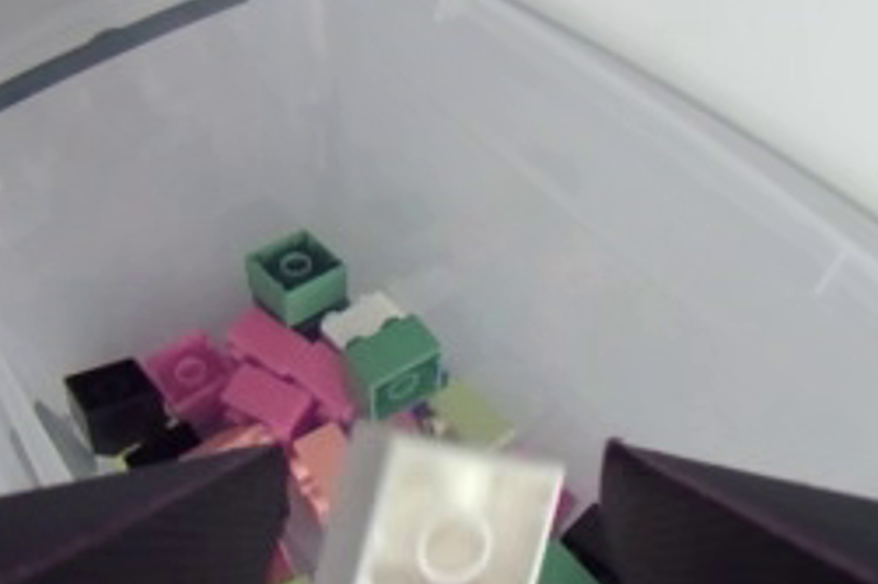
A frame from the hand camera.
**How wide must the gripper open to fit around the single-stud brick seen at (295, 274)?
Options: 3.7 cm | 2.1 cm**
3.7 cm

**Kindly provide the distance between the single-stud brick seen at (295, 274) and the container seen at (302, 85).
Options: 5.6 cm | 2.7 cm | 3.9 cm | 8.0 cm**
8.0 cm

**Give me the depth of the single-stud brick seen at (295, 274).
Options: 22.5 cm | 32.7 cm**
32.7 cm

